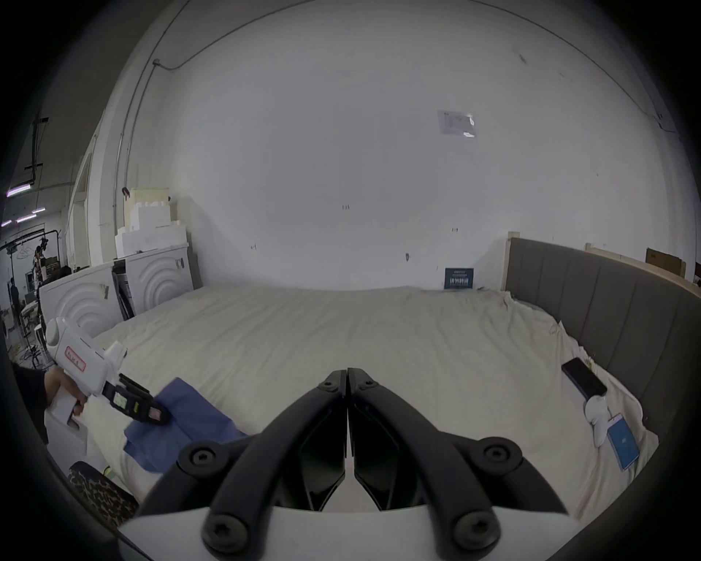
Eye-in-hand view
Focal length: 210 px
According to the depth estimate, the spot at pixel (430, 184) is 39.5 in from the camera.
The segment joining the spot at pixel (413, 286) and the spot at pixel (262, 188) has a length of 44.3 in.
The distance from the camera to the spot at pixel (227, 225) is 50.9 in.
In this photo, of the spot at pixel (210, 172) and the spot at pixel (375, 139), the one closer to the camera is the spot at pixel (375, 139).
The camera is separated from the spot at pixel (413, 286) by 45.8 in.
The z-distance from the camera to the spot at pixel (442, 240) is 42.1 in.
